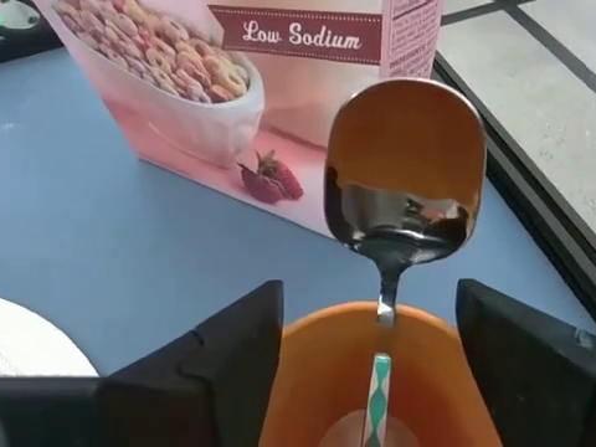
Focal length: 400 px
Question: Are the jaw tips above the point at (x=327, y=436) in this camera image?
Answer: Yes

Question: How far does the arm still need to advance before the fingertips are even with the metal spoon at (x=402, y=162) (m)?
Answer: 0.02 metres

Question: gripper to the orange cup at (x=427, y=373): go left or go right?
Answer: Right

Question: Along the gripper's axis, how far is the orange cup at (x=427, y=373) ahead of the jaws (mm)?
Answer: 6 millimetres

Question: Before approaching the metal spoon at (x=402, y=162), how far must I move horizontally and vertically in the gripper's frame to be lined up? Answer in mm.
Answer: Right: 11 millimetres, then up: 32 millimetres

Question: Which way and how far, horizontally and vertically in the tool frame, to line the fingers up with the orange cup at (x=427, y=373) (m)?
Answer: Right: 0.02 metres, then down: 0.03 metres

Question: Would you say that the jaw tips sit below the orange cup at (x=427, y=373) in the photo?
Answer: No

